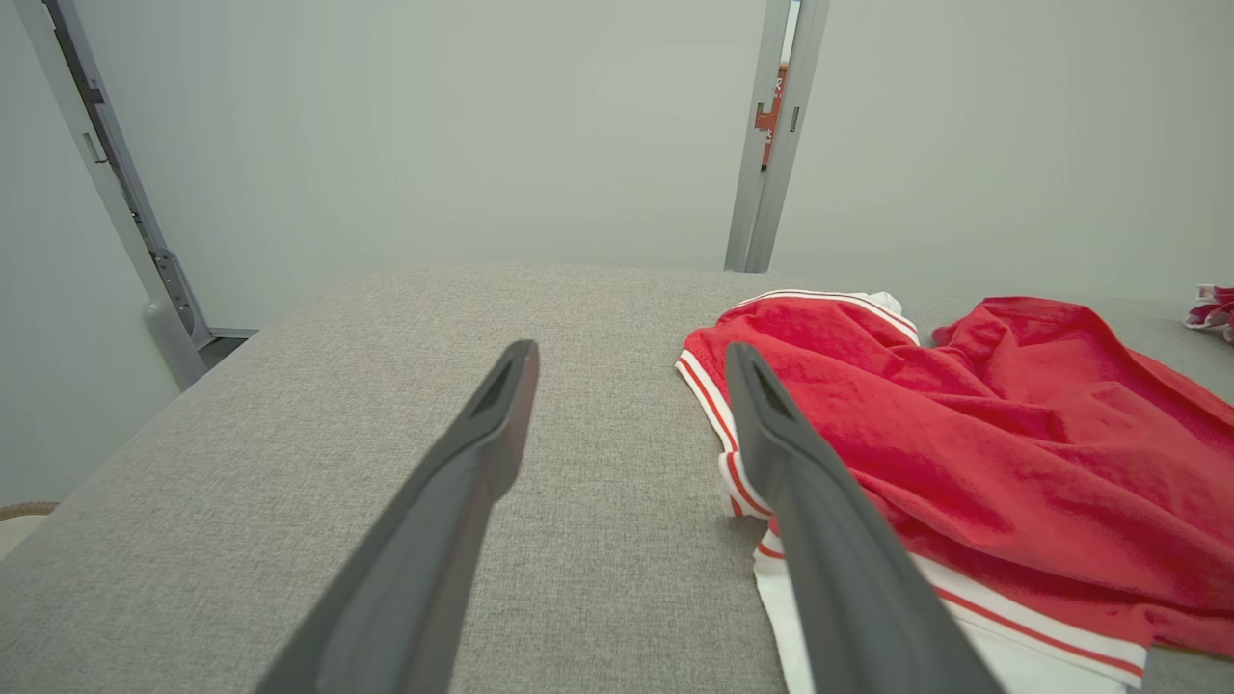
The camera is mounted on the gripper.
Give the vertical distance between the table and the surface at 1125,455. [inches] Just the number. 1.5
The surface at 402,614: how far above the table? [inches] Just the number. 5.4
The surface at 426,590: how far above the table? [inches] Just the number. 5.3
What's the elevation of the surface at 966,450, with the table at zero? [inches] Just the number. 1.5
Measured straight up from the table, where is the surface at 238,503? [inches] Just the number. 0.0
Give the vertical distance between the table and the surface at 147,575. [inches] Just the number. 0.0
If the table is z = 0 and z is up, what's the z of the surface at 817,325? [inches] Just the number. 1.4
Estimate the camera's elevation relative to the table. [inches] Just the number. 7.7
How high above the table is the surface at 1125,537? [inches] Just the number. 0.8
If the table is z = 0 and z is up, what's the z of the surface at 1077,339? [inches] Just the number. 0.6
